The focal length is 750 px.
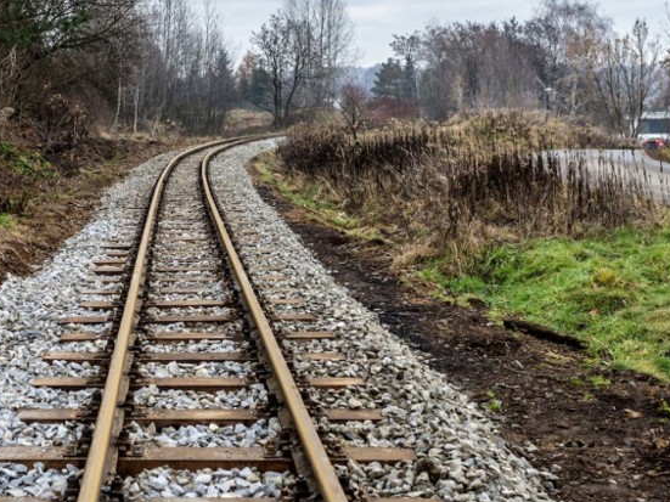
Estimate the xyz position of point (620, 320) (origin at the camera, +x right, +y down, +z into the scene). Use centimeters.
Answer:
(275, 66, 750)

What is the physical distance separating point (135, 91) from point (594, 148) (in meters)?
28.3

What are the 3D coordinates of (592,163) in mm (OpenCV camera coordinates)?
(4196, -1438, 12543)

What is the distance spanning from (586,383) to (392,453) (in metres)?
2.39

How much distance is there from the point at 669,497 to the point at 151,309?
15.9 ft

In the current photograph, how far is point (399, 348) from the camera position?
6.72m

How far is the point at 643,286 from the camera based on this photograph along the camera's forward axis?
26.9 ft

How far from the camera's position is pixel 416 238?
1138cm

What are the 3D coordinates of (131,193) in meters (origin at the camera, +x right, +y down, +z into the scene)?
(-4.61, -1.30, 16.81)

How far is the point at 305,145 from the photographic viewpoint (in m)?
22.7

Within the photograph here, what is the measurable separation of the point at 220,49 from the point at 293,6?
37.8 feet

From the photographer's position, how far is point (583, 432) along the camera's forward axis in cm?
523

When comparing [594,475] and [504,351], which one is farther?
[504,351]

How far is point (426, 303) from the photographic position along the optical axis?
866 cm

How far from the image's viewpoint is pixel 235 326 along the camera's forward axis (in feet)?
22.7

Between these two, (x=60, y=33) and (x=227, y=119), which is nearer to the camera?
(x=60, y=33)

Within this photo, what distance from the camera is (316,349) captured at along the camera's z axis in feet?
21.2

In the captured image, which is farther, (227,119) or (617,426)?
(227,119)

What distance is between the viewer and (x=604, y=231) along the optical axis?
1047 cm

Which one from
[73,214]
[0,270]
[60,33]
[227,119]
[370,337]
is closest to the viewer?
[370,337]

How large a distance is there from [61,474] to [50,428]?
0.66m

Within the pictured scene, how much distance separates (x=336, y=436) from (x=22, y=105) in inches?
760

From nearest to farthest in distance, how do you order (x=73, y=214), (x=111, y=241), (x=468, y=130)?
1. (x=111, y=241)
2. (x=73, y=214)
3. (x=468, y=130)
